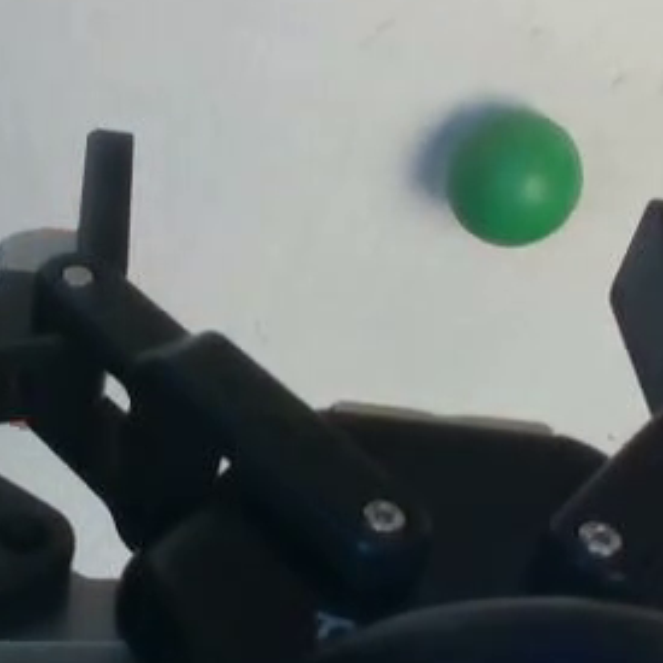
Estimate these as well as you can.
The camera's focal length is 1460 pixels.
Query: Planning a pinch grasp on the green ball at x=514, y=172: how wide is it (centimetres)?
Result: 4.2
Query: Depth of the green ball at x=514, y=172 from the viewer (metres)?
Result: 0.469
